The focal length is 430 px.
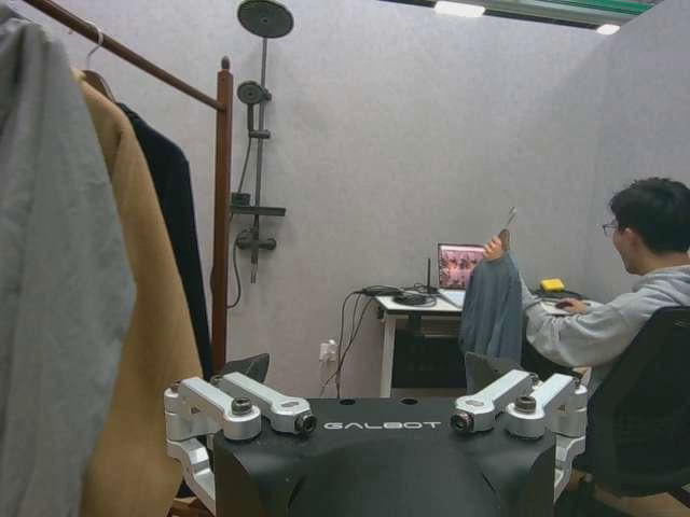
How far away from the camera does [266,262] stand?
85.93 inches

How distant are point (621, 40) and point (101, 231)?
2683mm

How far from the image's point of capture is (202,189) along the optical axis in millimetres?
2095

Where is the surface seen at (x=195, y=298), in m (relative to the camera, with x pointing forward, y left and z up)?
(0.763, 0.274, -0.061)

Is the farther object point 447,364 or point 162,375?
point 447,364

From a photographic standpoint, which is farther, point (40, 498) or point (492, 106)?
point (492, 106)

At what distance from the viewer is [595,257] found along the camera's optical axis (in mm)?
2340

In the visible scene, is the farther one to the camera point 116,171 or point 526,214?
point 526,214

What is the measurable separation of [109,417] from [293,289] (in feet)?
5.474

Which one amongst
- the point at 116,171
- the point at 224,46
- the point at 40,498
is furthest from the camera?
the point at 224,46

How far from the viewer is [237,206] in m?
1.999

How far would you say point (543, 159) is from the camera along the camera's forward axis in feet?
7.601

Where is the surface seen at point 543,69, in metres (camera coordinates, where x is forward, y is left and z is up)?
(2.262, -1.051, 1.051)

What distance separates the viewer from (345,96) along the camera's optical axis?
2.146 metres

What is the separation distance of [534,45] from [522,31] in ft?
0.319

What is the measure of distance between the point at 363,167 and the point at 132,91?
46.36 inches

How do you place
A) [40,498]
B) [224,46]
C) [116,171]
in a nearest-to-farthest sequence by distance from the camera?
[40,498] → [116,171] → [224,46]

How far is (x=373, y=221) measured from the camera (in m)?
2.232

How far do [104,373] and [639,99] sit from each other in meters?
2.523

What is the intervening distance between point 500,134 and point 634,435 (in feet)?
5.231

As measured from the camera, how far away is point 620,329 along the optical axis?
112.0 centimetres

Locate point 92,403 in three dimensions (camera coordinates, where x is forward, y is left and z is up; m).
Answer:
(0.480, 0.291, -0.158)

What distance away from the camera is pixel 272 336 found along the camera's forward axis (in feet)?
7.302
